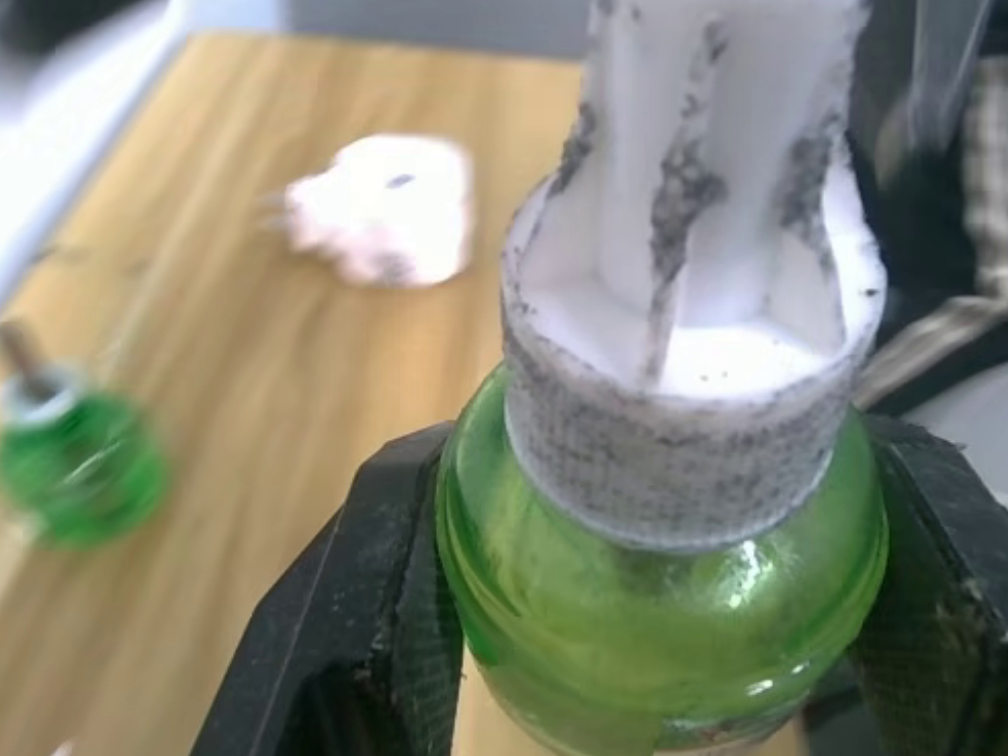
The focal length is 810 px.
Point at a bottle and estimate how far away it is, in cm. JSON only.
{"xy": [664, 515], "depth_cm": 5.8}
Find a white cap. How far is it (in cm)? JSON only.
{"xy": [695, 275], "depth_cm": 5.4}
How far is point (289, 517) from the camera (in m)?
0.266
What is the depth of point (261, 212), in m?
0.371
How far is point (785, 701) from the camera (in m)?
0.067
